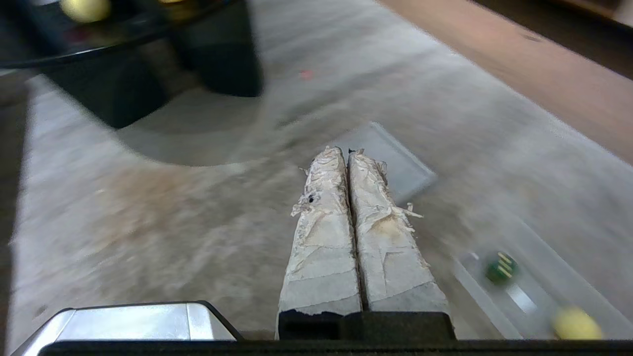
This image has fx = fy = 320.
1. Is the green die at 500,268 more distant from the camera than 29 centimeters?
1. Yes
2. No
1
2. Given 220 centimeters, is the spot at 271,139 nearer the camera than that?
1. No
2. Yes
2
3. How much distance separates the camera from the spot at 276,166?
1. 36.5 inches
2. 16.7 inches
1
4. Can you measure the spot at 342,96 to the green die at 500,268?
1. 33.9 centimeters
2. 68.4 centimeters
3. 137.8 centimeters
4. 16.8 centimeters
2
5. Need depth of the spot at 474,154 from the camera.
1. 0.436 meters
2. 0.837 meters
2
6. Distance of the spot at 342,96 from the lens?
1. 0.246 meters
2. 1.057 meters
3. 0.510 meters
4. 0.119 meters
2
